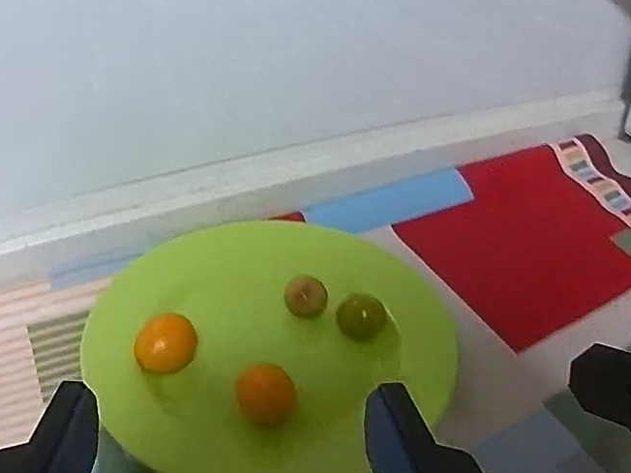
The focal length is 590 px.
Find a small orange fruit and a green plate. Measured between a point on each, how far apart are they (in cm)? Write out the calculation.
Small orange fruit: at (165, 344), depth: about 32.6 cm
Green plate: at (181, 423), depth: about 30.3 cm
Gap across the image: about 4.0 cm
Depth gap = 32.6 - 30.3 = 2.3 cm
Distance = sqrt(gap across the image^2 + depth gap^2) = sqrt(4.0^2 + 2.3^2) = 4.6 cm
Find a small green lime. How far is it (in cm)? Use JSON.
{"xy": [359, 313], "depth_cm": 34.6}
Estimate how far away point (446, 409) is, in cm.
31.3
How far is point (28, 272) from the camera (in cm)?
38.9
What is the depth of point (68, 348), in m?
0.36
